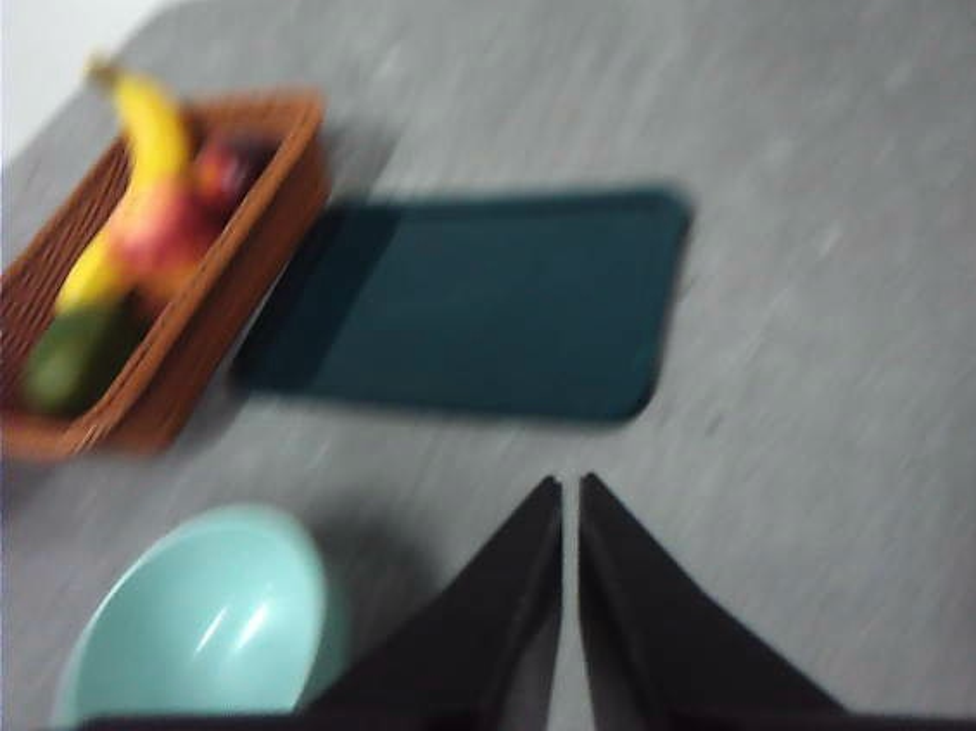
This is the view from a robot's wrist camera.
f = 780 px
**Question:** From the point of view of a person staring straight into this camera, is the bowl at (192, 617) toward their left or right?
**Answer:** Right

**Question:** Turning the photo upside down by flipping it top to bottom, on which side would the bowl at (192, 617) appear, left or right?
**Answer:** Left

